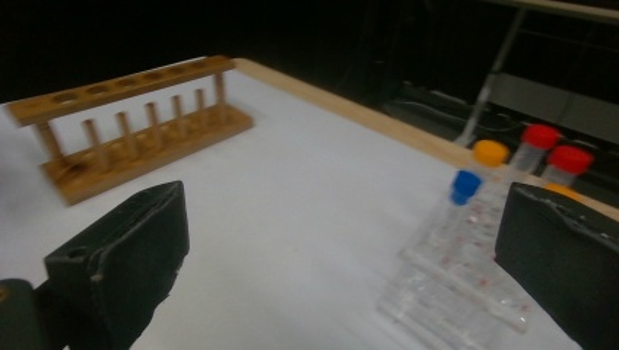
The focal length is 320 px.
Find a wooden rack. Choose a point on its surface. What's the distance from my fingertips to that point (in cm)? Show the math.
Where the fingertips would meet: pixel (333, 199), depth ≈ 11.2 cm
Wooden rack: pixel (85, 172), depth ≈ 32.8 cm
Forward = object depth − fingertip depth = 32.8 − 11.2 = 21.6 cm
Right of the fingertips ≈ -24.2 cm
Down from the fingertips ≈ -1.1 cm
Straight-line distance = √(forward² + right² + down²) = √(21.6² + (-24.2)² + (-1.1)²) = 32.5 cm
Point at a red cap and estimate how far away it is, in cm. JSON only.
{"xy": [568, 156], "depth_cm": 21.6}
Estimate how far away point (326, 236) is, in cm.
30.8
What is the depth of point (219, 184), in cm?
35.5
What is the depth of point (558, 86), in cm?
143.5
